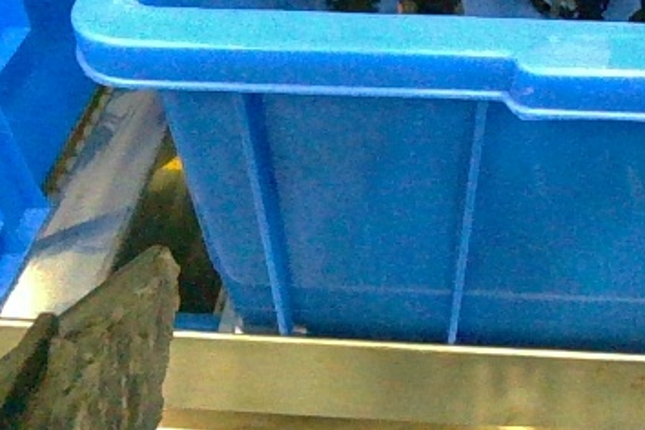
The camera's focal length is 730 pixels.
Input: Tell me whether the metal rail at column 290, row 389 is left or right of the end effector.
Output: left
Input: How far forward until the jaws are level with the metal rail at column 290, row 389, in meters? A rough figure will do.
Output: 0.12 m
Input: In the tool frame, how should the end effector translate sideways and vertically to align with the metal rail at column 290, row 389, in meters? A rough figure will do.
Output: left: 0.05 m; down: 0.17 m
